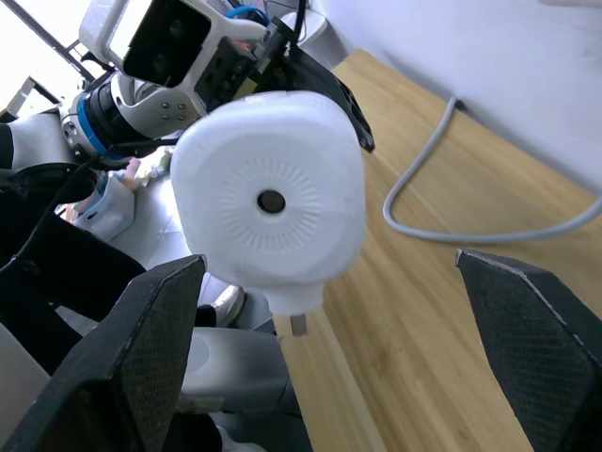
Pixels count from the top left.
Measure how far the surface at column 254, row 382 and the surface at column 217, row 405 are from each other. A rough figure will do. roughly 5 cm
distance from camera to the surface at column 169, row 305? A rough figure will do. roughly 8 cm
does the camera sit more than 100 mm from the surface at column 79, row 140 yes
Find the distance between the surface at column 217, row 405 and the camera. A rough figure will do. roughly 40 cm
